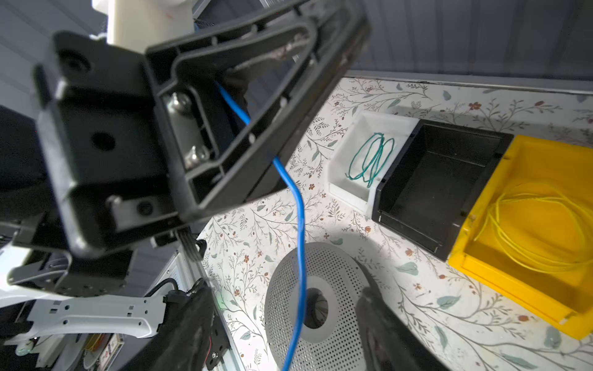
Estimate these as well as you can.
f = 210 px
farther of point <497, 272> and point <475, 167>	Point <475, 167>
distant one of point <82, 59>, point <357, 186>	Point <357, 186>
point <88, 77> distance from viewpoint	6.8cm
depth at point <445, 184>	36.4cm
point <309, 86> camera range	6.3cm
